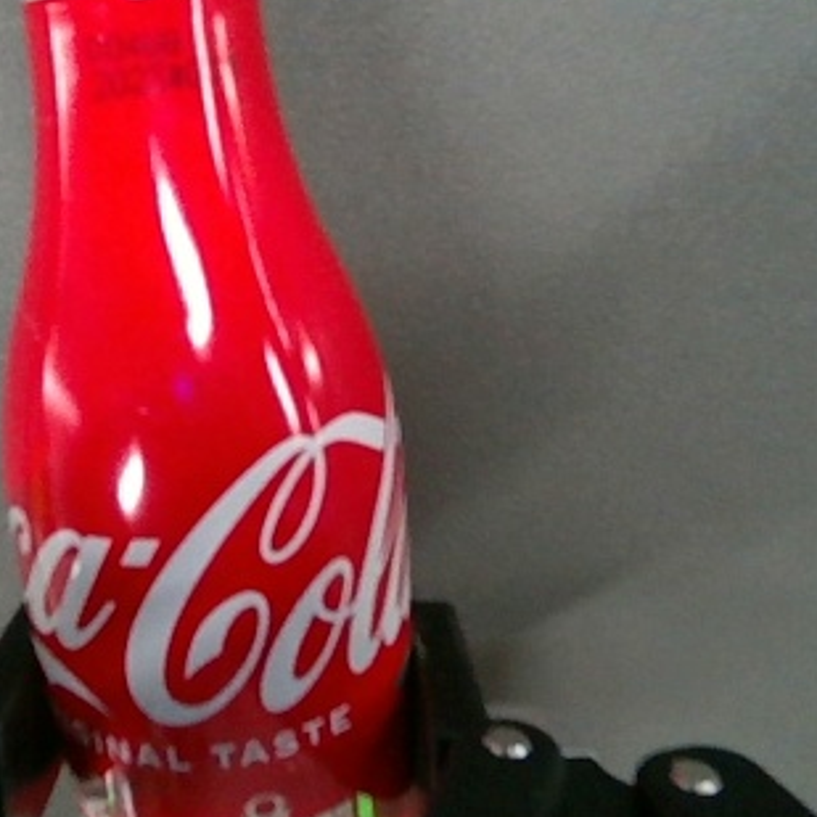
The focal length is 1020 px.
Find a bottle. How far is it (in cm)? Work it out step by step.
Location: (204, 432)
Endpoints: (8, 366), (377, 346)
Apparent span = sqrt((377 - 8)^2 + (366 - 346)^2) = 370 px
Actual span: about 4.1 cm
Distance from the camera = focal length * actual span / apparent span = 1020 * 4.1 / 370 = 11.3 cm
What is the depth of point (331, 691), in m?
0.12
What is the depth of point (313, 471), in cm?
10.8
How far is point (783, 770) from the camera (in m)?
0.17
